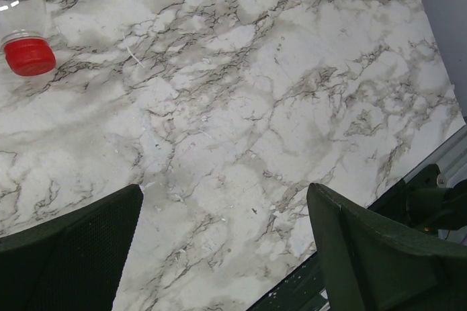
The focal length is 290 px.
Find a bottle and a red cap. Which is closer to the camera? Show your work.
Bottle: pixel (6, 10), depth ≈ 25.2 cm
Red cap: pixel (30, 57), depth ≈ 21.9 cm
Comparison: 21.9 < 25.2
Closer to the camera: red cap
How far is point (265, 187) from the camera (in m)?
0.355
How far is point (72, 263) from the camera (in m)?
0.085
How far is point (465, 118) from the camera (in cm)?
61.0
